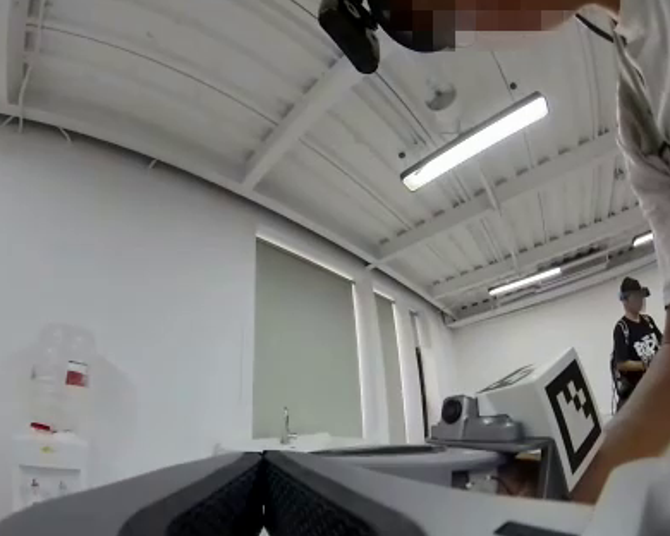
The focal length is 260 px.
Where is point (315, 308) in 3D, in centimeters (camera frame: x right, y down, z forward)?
(-18.7, 39.6, 255.4)

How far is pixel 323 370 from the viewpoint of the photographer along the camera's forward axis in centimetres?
229.9

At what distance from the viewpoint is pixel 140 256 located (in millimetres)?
1328

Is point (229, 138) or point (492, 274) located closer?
point (229, 138)

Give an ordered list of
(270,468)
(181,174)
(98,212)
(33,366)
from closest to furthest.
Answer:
(270,468)
(33,366)
(98,212)
(181,174)

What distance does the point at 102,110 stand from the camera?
130.3 cm

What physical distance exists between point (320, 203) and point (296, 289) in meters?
0.913

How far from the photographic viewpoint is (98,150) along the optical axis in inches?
53.89

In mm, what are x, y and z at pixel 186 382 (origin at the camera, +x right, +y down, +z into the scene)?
(-846, 657, 1229)

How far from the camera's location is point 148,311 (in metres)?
1.233

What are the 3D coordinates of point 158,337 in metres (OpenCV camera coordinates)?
(-1.002, 0.380, 1.217)

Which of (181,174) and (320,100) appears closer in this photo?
(320,100)

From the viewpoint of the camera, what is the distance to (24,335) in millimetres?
645

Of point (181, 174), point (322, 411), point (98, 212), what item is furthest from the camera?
point (322, 411)

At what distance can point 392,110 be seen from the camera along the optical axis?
195.2 centimetres

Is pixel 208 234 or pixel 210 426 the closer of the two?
pixel 210 426

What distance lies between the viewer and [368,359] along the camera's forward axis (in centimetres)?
287.9

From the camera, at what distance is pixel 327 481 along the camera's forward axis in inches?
2.75

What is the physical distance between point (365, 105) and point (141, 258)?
1.904m

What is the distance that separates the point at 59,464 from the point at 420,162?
8.917 ft

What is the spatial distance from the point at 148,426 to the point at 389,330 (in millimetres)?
3250

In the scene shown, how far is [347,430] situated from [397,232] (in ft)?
7.550

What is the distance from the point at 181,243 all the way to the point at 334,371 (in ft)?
5.913
